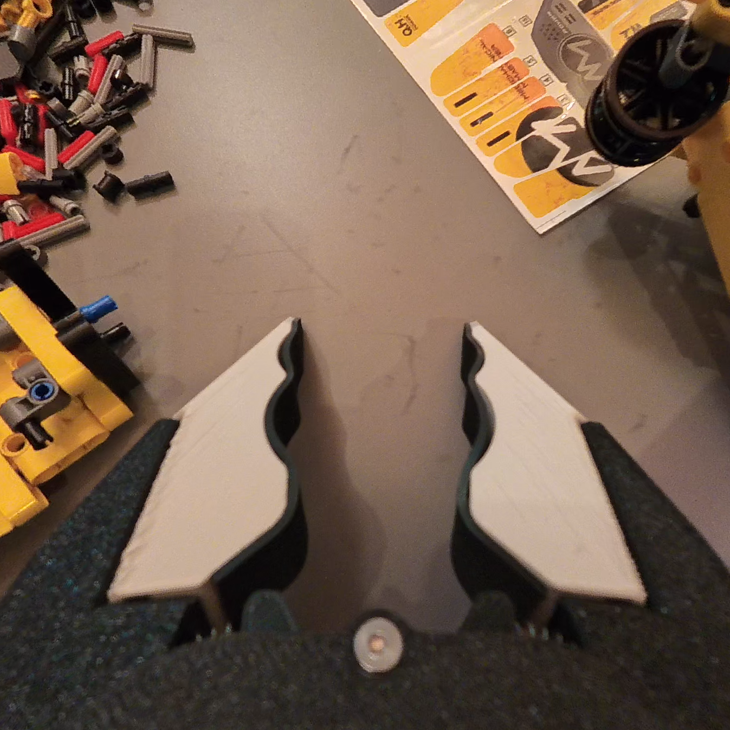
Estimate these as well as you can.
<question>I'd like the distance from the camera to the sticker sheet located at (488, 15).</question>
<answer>Roughly 18.3 centimetres</answer>
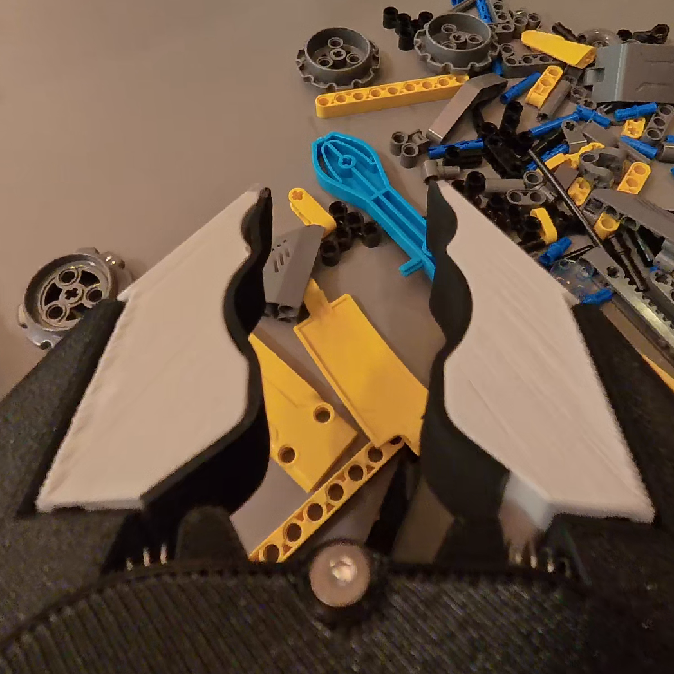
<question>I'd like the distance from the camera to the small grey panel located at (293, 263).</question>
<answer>Roughly 18.4 centimetres</answer>
